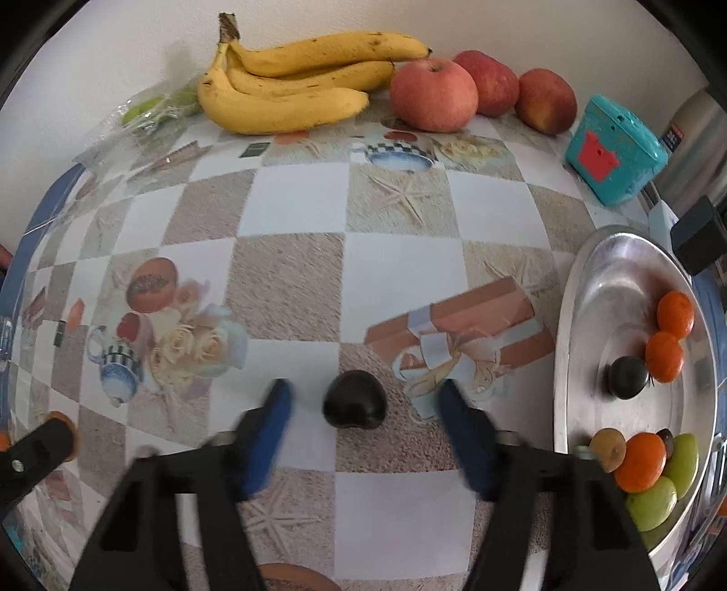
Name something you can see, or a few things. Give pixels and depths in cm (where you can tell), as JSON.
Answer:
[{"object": "black box", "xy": [698, 236]}, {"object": "metal tray", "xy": [587, 291], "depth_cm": 13.0}]

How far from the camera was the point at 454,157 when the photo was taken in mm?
178

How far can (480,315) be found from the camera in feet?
0.442

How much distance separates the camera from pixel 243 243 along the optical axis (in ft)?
0.498

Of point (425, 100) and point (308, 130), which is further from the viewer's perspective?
point (308, 130)

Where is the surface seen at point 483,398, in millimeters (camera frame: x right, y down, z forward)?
(58, 41, 121)

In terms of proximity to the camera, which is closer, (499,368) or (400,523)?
(400,523)

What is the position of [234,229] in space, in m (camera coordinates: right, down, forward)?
(-0.080, -0.052, 0.156)

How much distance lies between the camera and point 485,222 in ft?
0.508

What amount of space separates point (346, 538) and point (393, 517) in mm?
25

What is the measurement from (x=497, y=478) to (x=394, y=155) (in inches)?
7.73

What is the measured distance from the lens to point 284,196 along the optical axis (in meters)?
0.163

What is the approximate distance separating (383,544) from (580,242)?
22.5cm

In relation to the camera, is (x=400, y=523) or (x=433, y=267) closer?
(x=400, y=523)

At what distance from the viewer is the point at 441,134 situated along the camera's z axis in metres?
0.190

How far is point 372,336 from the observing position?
13.2 centimetres

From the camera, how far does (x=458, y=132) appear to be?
193 mm

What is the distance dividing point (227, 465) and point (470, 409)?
0.081 m
